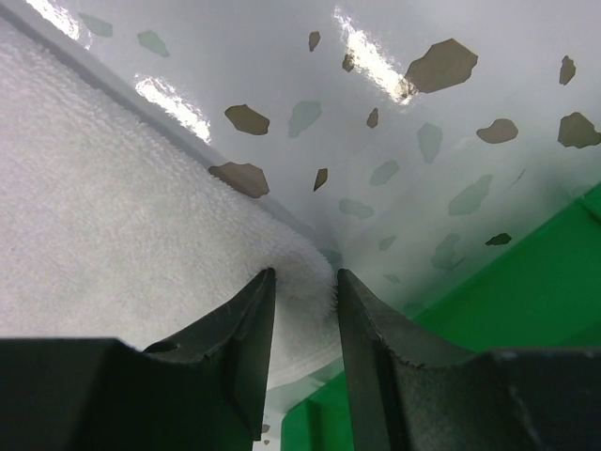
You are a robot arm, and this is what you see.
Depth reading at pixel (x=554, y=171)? 13.5 cm
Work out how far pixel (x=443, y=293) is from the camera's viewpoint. 16.7 cm
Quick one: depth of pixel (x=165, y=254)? 15.2 cm
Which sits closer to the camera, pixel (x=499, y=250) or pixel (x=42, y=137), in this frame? pixel (x=42, y=137)
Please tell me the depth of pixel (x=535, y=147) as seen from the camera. 12.9 cm
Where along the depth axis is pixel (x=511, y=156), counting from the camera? 13.0 cm
